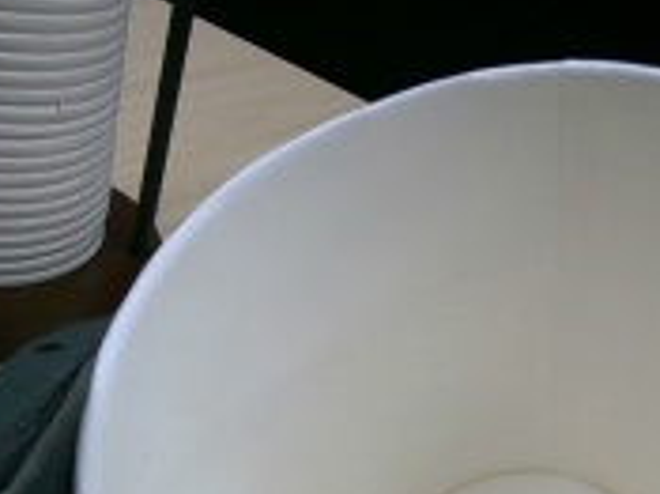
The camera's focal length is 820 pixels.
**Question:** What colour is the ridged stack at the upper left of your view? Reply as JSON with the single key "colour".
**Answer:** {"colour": "white"}

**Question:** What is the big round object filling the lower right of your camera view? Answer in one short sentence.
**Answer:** It looks like a white paper cup, seen looking down into it.

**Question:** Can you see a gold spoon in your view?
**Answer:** No, there isn't one in view.

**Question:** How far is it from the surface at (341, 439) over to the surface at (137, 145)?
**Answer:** about 279 millimeters

